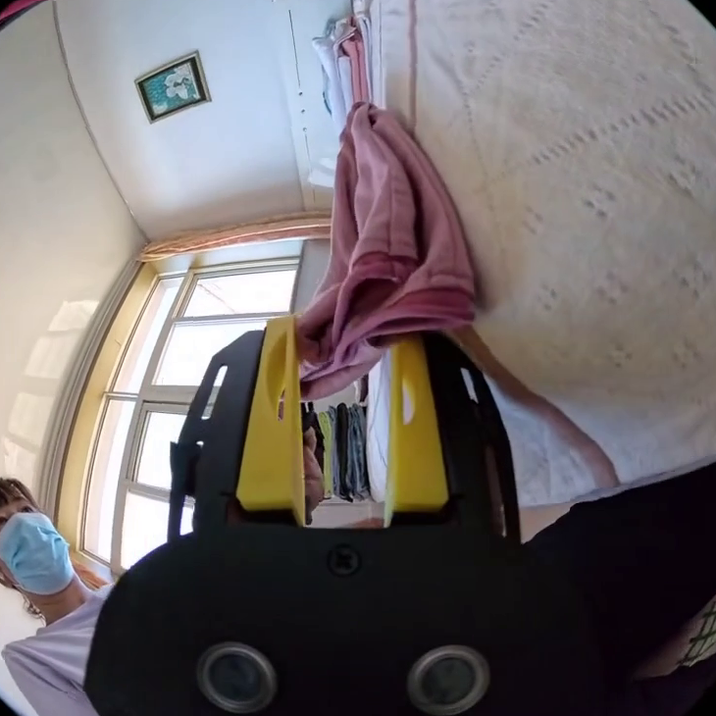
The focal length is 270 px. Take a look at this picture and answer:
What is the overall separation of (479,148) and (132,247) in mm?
3655

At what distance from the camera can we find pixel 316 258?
2.422m

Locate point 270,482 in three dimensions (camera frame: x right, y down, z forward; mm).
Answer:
(-22, 31, 63)

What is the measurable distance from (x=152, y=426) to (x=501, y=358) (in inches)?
104.50

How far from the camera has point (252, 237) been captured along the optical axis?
2405 millimetres

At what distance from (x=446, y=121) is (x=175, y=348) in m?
2.891

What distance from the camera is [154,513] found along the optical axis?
155.9cm

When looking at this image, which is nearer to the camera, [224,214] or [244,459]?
[244,459]

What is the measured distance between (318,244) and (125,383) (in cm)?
235.0

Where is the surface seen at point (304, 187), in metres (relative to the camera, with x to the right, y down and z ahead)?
(-0.514, -1.655, 2.341)

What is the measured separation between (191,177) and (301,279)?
162.0 centimetres

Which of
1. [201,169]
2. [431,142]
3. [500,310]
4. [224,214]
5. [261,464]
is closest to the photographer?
[261,464]

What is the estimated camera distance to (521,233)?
0.247 feet

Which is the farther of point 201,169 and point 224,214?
point 224,214

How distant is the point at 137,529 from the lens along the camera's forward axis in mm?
1475

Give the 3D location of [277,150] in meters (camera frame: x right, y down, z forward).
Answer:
(-0.725, -1.878, 2.000)

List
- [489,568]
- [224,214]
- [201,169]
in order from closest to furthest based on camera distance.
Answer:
1. [489,568]
2. [201,169]
3. [224,214]

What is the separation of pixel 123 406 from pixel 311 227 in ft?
8.141

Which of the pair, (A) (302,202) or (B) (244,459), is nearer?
(B) (244,459)

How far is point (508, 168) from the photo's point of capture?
0.228 feet

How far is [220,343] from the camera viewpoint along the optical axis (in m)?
2.300

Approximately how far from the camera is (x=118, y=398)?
6.410 feet

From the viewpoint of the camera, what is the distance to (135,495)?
1.612m
